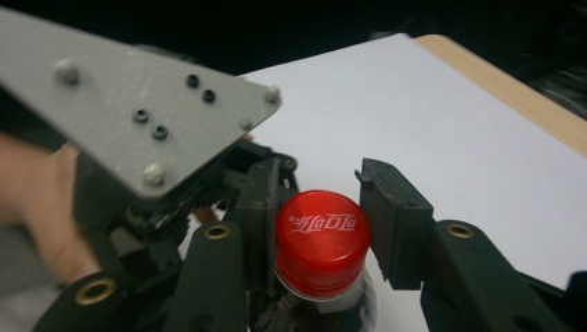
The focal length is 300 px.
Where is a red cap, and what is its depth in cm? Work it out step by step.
Position in the image: (323, 224)
Edges: (321, 298), (324, 191)
Size in pixels = sqrt((324 - 321)^2 + (298 - 191)^2) = 107 px
True size ≈ 3.5 cm
Depth = focal length * true size / size in pixels = 300 * 3.5 / 107 = 9.8 cm
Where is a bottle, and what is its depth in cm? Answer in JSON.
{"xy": [327, 302], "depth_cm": 10.4}
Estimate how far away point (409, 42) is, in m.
0.554
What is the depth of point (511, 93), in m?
0.477
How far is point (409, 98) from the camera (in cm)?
44.7
